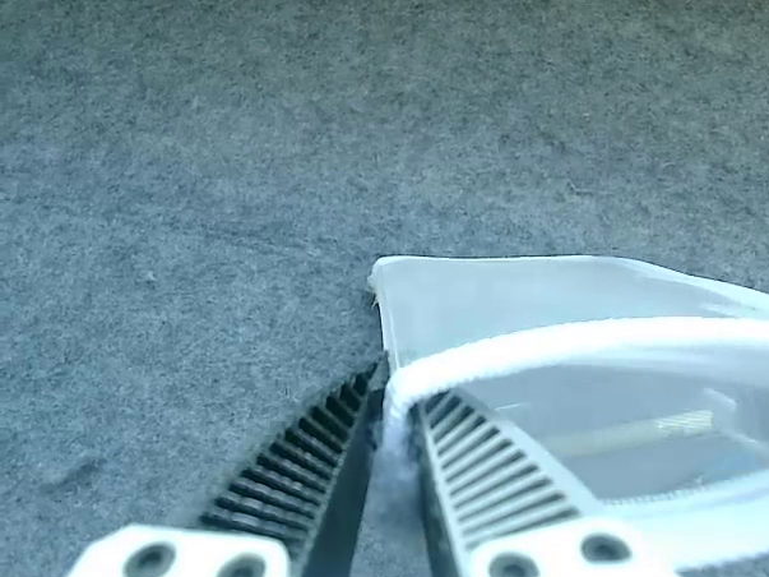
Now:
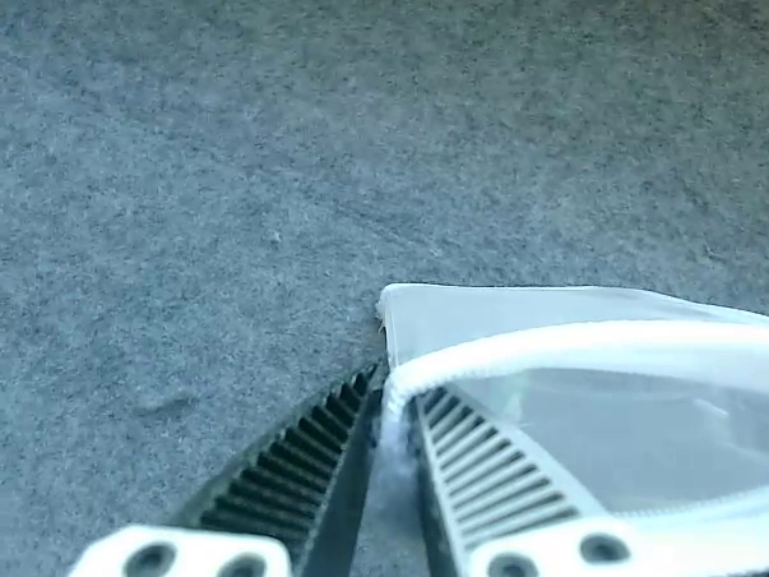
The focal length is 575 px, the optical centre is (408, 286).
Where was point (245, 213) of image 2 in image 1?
[113, 260]
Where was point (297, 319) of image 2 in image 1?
[189, 353]
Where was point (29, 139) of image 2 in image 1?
out of view
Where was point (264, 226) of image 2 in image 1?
[136, 268]
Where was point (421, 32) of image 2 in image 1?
[255, 38]
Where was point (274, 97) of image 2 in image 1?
[119, 136]
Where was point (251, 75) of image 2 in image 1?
[90, 119]
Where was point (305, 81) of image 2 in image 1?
[146, 112]
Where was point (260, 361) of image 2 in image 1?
[161, 405]
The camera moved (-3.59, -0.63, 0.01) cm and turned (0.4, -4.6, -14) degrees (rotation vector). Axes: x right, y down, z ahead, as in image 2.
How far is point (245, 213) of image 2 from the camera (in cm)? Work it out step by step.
Same point in image 1: (113, 260)
Lens distortion: small
Without the rotation = (113, 260) rotated by (-0.4, 4.6, 14) degrees = (183, 202)
Parallax in x = 183 - 245 = -62 px
Pixels from centre = 183 - 408 = -225 px
Depth = (focal length * move right - pixels from centre * move ahead) / parallax = (575 * (-3.59) - (-225) * 0.01) / (-62) = (-2064.25 - (-2.25)) / (-62) = -2062 / (-62) = 33.3 cm
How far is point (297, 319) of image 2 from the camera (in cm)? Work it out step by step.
Same point in image 1: (189, 353)
Lens distortion: small
Without the rotation = (189, 353) rotated by (-0.4, 4.6, 14) degrees = (230, 307)
Parallax in x = 230 - 297 = -67 px
Pixels from centre = 230 - 408 = -178 px
Depth = (focal length * move right - pixels from centre * move ahead) / parallax = (575 * (-3.59) - (-178) * 0.01) / (-67) = (-2064.25 - (-1.78)) / (-67) = -2062.47 / (-67) = 30.8 cm
